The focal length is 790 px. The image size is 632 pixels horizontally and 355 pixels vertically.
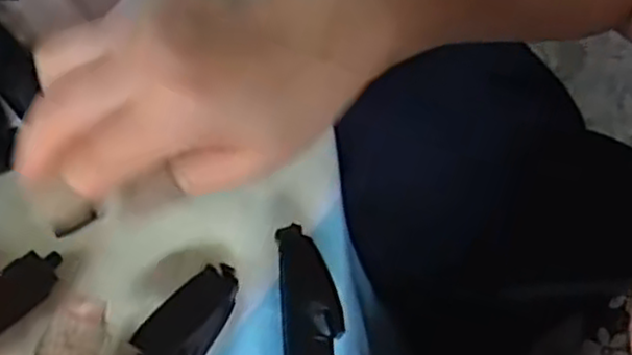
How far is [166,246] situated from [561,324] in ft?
0.81

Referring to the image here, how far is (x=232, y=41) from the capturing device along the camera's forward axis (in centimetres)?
28.2

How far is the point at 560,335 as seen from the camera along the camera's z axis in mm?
453

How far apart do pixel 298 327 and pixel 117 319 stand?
2.88 inches

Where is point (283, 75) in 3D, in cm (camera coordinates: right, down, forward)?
(-1.1, -3.6, 27.9)

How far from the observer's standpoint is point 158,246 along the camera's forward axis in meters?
0.33

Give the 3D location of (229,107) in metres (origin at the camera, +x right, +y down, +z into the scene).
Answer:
(-0.029, -0.024, 0.270)

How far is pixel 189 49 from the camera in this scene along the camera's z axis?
0.27 metres

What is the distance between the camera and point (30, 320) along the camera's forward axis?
0.31m

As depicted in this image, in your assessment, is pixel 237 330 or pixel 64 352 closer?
pixel 64 352

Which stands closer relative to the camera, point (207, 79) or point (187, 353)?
point (207, 79)

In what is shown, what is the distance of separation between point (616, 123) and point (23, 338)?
1.12 m

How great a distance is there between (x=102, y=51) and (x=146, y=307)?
0.10 m

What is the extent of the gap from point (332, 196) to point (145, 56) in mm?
104

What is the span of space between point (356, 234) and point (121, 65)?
21.7 cm

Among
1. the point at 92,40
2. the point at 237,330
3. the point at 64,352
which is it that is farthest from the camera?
the point at 237,330

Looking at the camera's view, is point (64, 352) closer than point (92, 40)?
Yes

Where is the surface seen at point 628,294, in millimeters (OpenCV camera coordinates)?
(176, 66, 439)

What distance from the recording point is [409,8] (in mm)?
313

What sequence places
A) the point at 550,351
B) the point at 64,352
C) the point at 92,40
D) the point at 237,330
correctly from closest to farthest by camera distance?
1. the point at 64,352
2. the point at 92,40
3. the point at 237,330
4. the point at 550,351

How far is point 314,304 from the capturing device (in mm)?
301

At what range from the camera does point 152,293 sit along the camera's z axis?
317 mm

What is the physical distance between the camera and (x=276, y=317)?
313 mm
